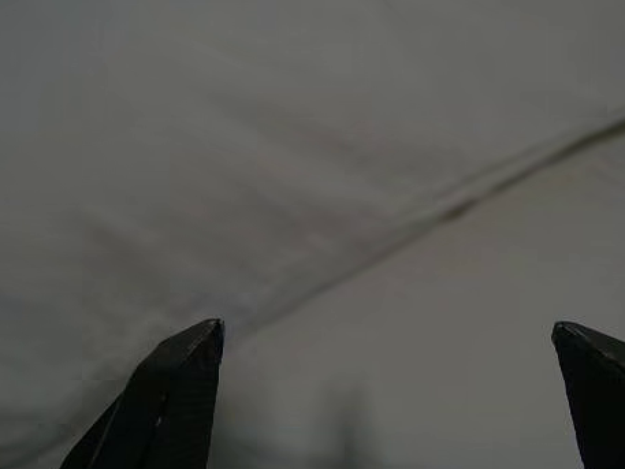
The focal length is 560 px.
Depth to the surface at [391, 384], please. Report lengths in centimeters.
~30.3 cm
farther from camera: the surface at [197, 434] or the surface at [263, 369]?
the surface at [263, 369]
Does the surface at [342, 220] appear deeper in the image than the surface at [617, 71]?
nope
